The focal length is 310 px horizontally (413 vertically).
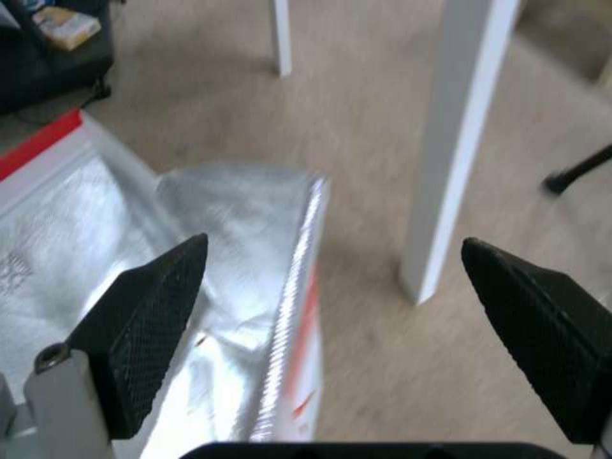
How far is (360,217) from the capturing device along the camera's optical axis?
1.867 ft

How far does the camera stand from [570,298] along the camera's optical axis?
0.267 ft

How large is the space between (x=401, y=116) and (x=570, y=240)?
0.381 meters

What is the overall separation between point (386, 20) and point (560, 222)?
0.748 metres

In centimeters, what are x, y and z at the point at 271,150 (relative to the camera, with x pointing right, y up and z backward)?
(-8.2, 13.1, -68.7)

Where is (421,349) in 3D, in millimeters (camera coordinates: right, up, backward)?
(159, -127, -434)

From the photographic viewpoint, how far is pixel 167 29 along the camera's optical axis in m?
1.036

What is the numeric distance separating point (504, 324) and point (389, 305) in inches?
15.17

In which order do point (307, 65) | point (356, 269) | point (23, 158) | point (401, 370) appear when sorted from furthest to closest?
point (307, 65) > point (356, 269) > point (401, 370) > point (23, 158)

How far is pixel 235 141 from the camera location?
2.348 feet

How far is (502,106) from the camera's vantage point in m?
0.741

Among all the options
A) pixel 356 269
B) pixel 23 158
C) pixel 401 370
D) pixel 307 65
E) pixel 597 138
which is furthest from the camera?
pixel 307 65

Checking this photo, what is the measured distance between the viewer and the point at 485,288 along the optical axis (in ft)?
0.347

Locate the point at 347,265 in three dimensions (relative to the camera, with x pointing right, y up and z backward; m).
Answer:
(0.064, -0.044, -0.512)

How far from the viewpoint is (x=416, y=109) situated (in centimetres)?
75.1

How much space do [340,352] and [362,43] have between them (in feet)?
2.540

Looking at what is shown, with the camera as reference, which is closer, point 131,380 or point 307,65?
point 131,380

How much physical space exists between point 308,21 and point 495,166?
0.703 meters

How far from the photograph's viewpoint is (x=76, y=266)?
0.884ft

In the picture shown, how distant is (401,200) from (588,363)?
53.6cm

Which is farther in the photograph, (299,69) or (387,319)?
(299,69)

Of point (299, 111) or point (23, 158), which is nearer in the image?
point (23, 158)

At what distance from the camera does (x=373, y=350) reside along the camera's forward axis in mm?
435
